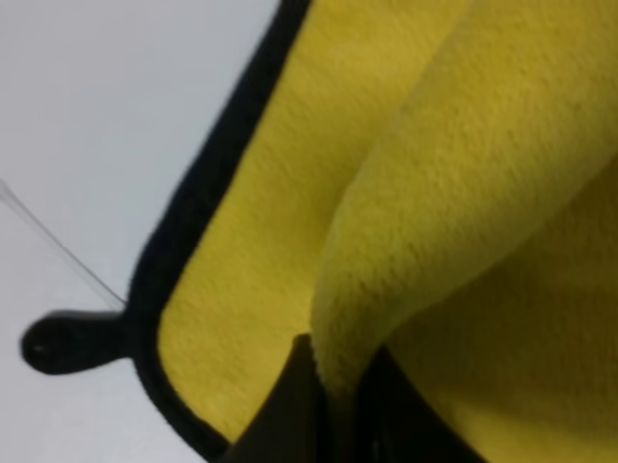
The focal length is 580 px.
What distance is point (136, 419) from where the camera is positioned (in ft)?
0.64

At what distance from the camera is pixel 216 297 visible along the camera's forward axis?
16.2 cm

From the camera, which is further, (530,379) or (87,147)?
(87,147)

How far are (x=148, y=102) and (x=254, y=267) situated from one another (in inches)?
2.68

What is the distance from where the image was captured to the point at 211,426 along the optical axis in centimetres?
16.8

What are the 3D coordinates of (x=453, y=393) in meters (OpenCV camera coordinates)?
(0.032, 0.036, 0.135)

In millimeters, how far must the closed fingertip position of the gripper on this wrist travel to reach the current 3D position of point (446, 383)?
29

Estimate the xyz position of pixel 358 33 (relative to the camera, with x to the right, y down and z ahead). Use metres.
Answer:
(0.011, -0.051, 0.147)

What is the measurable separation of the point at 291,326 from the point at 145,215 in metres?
0.07

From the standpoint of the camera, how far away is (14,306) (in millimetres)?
203

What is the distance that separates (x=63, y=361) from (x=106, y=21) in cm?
11.1

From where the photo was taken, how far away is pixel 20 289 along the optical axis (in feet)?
0.66

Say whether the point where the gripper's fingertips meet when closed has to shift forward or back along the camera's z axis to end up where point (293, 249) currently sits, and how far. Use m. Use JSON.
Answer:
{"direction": "forward", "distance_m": 0.032}

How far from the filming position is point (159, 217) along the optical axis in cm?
18.3

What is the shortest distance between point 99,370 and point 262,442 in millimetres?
131

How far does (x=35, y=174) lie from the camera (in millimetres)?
197

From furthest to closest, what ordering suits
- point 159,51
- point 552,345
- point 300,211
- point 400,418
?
point 159,51 > point 300,211 > point 552,345 > point 400,418

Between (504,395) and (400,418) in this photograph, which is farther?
(504,395)

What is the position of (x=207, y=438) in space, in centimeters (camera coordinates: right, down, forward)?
(-3.1, 5.9, 17.0)

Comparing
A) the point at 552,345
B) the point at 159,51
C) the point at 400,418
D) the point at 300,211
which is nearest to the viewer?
the point at 400,418

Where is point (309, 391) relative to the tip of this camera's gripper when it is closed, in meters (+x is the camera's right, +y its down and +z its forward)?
(-0.004, -0.004, -0.027)

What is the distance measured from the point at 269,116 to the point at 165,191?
1.97 inches

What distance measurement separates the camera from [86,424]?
0.20m

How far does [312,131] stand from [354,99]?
1.4cm

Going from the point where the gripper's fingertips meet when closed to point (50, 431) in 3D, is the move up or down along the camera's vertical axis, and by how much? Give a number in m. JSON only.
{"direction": "down", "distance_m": 0.037}

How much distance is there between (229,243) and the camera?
6.38 inches

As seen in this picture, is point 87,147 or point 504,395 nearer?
point 504,395
